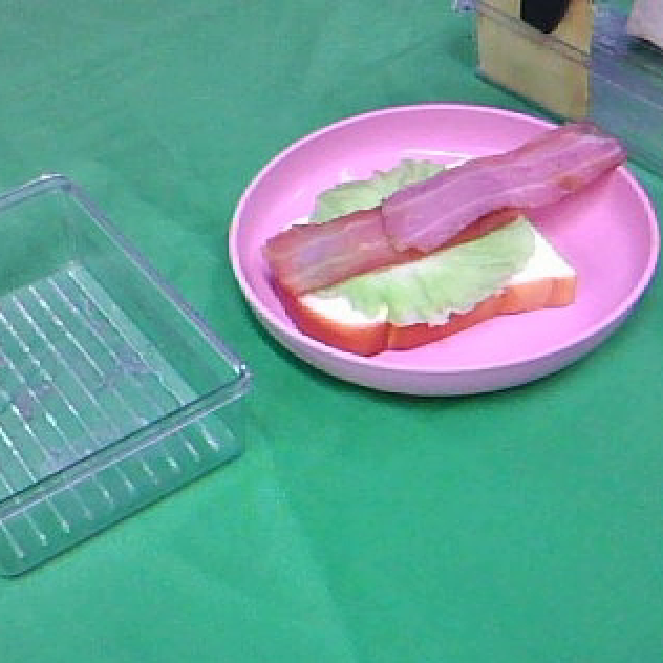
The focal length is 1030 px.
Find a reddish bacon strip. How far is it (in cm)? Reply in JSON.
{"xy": [481, 194], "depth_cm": 52.3}
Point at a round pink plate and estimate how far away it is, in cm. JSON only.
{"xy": [607, 231], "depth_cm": 53.2}
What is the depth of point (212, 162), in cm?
62.3
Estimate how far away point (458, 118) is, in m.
0.580
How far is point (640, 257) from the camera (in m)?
0.502
